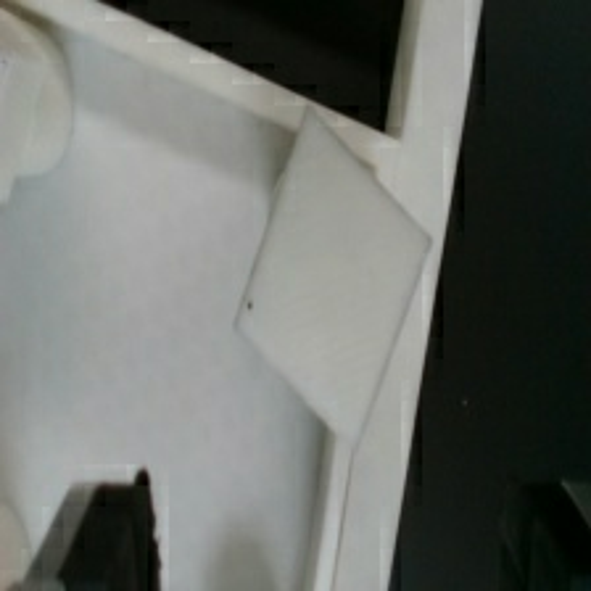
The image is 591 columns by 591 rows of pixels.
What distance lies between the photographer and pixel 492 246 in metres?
0.179

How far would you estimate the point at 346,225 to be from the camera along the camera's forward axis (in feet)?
0.288

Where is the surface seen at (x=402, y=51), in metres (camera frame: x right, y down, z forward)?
(0.041, -0.054, 0.168)

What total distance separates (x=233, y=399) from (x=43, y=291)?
3.23 inches

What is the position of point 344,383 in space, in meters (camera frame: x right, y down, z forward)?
(0.010, 0.011, 0.090)

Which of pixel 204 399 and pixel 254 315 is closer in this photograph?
pixel 254 315

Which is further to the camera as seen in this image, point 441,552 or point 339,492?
point 441,552

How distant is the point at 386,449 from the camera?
15.6cm

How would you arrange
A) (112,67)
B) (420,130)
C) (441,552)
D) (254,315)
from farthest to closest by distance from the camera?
(441,552) > (112,67) > (420,130) > (254,315)

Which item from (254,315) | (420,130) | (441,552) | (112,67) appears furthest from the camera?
(441,552)

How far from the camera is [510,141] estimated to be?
17.5 cm

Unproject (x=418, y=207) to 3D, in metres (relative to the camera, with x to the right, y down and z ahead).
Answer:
(0.042, -0.017, 0.148)

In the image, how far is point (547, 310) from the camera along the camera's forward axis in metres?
0.182

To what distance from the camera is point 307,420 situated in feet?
0.594

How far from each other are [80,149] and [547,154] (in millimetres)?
193

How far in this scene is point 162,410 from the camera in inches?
7.05

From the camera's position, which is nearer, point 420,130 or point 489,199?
point 420,130

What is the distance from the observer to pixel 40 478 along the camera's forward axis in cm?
18.0

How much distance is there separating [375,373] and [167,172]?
0.370 ft

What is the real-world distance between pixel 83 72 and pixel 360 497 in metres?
0.143

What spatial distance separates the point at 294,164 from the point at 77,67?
121 millimetres

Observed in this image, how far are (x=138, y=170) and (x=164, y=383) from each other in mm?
51

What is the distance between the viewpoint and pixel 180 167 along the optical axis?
17.0cm
